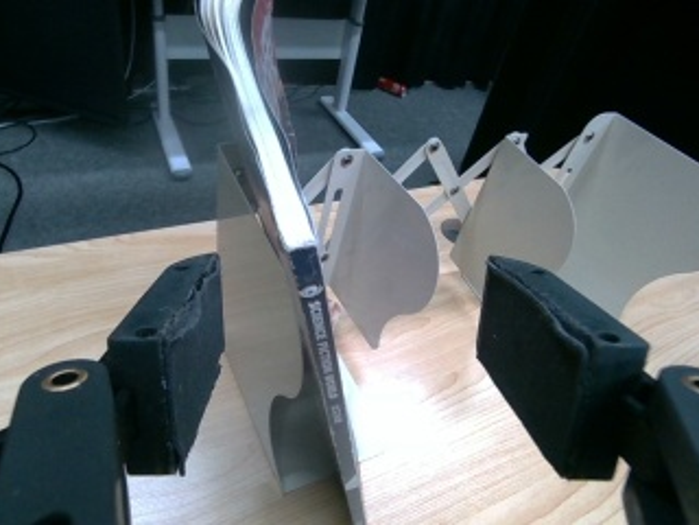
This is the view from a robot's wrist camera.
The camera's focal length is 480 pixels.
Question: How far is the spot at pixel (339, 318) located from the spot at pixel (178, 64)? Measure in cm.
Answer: Approx. 195.8 centimetres.

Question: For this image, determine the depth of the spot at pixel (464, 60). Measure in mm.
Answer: Approx. 2397 millimetres.

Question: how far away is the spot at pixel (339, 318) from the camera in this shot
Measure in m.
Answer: Approx. 0.414 metres.

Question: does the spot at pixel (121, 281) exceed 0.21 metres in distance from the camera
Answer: Yes.

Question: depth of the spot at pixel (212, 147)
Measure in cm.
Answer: Approx. 171.0 centimetres.

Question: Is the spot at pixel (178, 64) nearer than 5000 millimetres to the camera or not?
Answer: Yes.

